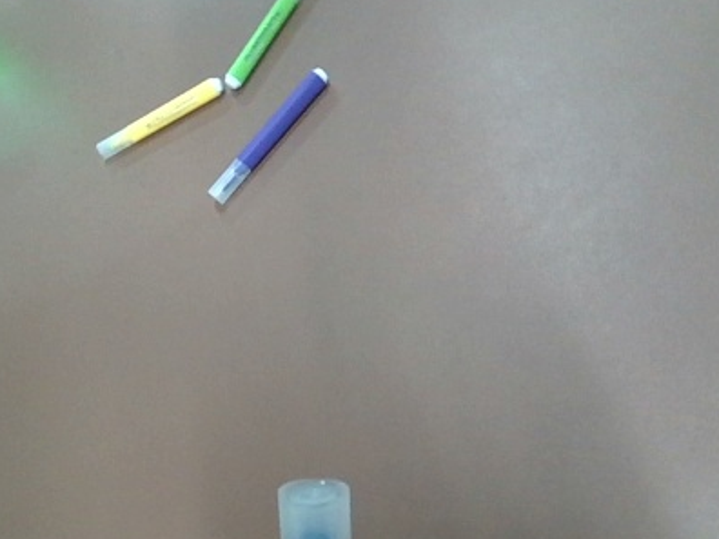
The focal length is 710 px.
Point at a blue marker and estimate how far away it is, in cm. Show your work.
Pixel: (309, 91)
Edge pixels: (214, 198), (324, 73)
Apparent size = √((324 − 214)² + (198 − 73)²) = 167 px
True size ≈ 13.1 cm
Depth = focal length × true size / apparent size = 710 × 13.1 / 167 = 55.7 cm
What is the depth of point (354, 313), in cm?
46.0
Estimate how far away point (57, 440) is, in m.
0.526
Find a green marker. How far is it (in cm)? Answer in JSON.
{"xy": [289, 0], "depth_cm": 60.5}
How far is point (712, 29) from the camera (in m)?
0.432
